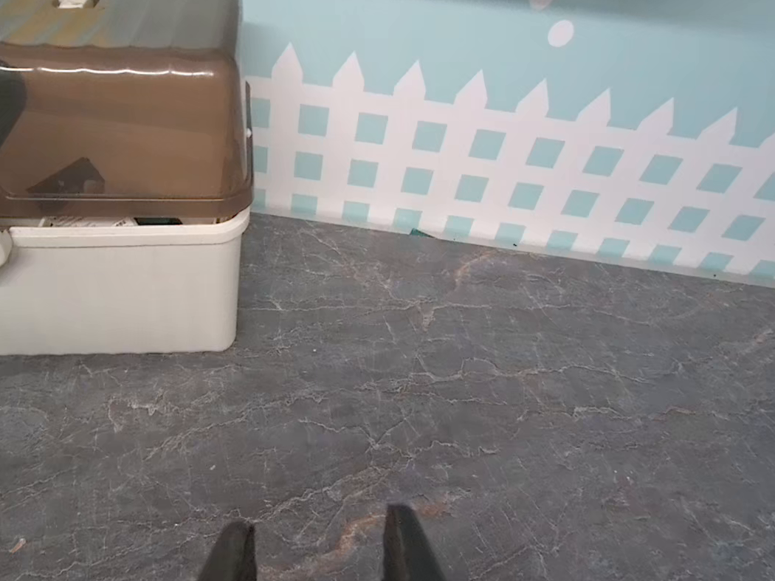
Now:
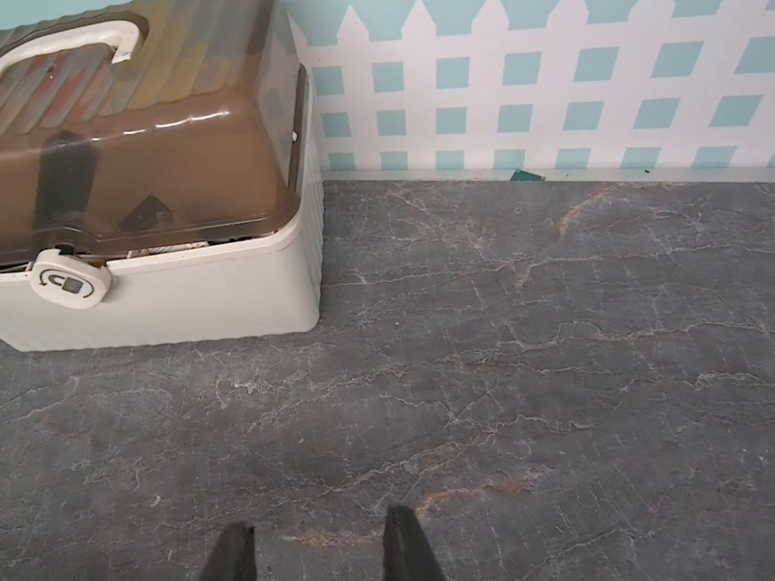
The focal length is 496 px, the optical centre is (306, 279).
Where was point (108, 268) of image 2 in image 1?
[11, 234]
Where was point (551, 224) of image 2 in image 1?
[448, 274]
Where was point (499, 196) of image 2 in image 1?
[402, 246]
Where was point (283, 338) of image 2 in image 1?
[192, 357]
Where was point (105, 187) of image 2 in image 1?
[28, 136]
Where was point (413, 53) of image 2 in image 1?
[340, 102]
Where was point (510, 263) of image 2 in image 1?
[416, 304]
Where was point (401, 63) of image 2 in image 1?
[328, 109]
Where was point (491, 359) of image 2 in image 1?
[405, 389]
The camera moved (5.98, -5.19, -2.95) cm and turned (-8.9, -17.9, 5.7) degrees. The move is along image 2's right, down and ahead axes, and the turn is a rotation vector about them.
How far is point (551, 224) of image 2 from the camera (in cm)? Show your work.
Match in image 1: (448, 274)
Lens distortion: small
Without the rotation = (448, 274) rotated by (8.9, 17.9, -5.7) degrees = (638, 163)
Disparity in x = 638 - 551 = 87 px
Pixels from centre = 638 - 306 = 332 px
Depth = (focal length * move right - pixels from centre * move ahead) / disparity = (496 * 5.98 - 332 * (-2.95)) / 87 = (2966.08 - (-979.4)) / 87 = 3945.48 / 87 = 45.4 cm
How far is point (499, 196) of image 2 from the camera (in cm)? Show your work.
Match in image 1: (402, 246)
Lens distortion: small
Without the rotation = (402, 246) rotated by (8.9, 17.9, -5.7) degrees = (576, 138)
Disparity in x = 576 - 499 = 77 px
Pixels from centre = 576 - 306 = 270 px
Depth = (focal length * move right - pixels from centre * move ahead) / disparity = (496 * 5.98 - 270 * (-2.95)) / 77 = (2966.08 - (-796.5)) / 77 = 3762.58 / 77 = 48.9 cm
